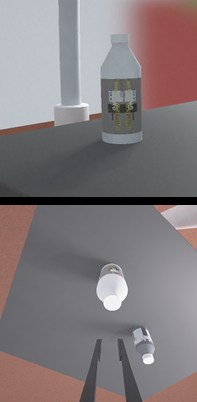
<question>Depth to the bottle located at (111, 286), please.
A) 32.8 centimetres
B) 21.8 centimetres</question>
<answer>B</answer>
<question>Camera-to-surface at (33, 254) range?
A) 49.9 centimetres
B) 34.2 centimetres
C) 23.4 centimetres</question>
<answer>B</answer>
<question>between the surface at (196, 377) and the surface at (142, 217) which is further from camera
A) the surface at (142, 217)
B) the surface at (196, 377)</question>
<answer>B</answer>
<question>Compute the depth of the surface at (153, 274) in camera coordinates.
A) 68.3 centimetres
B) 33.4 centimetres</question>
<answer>B</answer>
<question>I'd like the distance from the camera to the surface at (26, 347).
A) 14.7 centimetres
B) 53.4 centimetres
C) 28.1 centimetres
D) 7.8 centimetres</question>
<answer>B</answer>
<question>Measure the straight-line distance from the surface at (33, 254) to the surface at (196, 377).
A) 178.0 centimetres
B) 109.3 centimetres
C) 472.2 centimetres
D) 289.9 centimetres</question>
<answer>D</answer>
